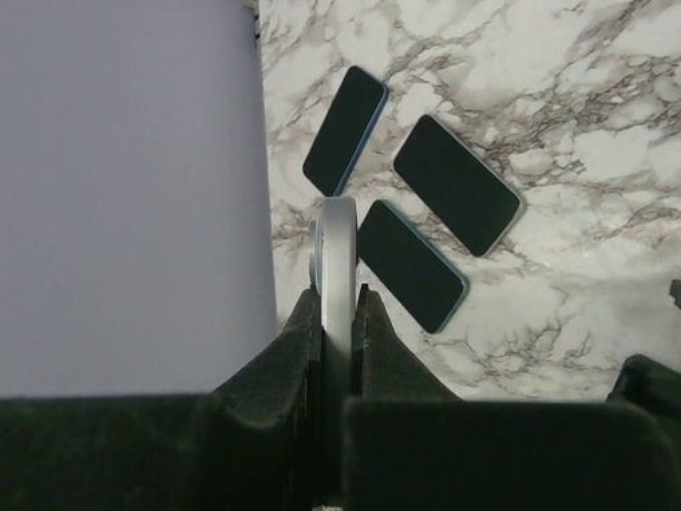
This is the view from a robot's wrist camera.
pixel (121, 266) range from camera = 24.9 in.
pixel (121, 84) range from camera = 25.8 in.
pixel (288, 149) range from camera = 27.3 in.
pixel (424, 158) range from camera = 20.3 in.
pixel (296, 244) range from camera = 26.8 in.
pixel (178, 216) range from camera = 27.0 in.
